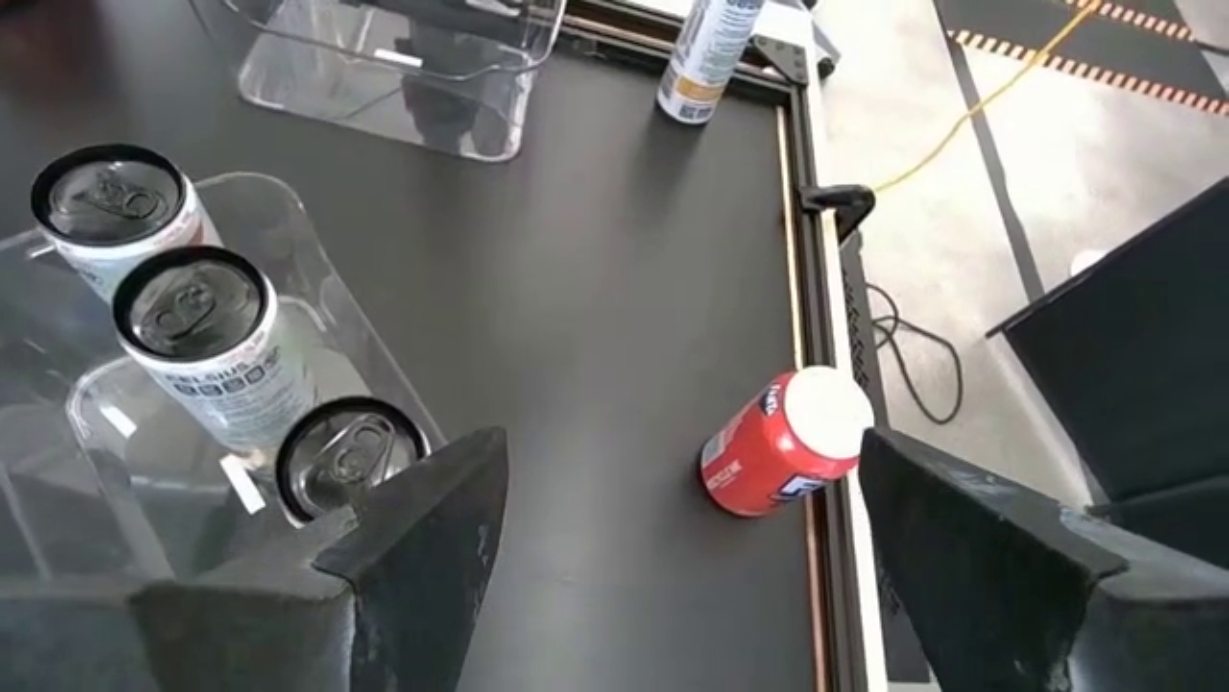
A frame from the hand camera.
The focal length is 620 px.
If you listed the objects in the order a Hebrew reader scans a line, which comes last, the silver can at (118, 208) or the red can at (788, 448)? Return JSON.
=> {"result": "the silver can"}
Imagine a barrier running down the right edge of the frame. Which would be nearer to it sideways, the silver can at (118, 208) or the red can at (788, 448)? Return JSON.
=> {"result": "the red can"}
